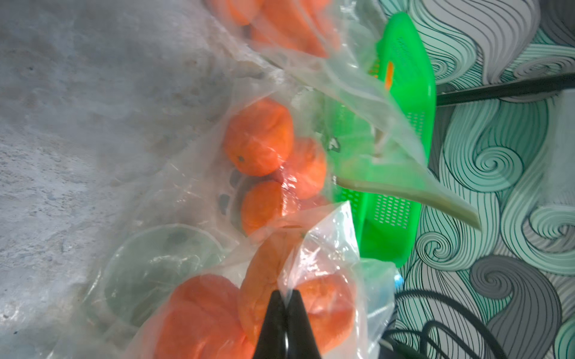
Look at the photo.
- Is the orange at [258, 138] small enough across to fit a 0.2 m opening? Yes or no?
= Yes
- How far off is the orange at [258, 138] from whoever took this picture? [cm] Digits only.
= 18.7
